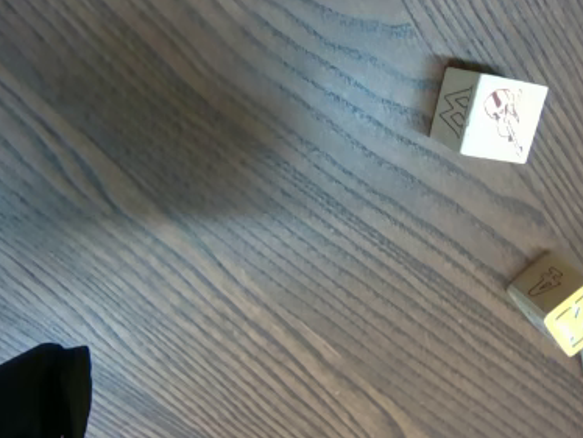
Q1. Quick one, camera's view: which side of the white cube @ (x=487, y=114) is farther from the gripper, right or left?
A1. right

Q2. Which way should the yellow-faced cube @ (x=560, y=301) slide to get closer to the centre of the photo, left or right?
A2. left

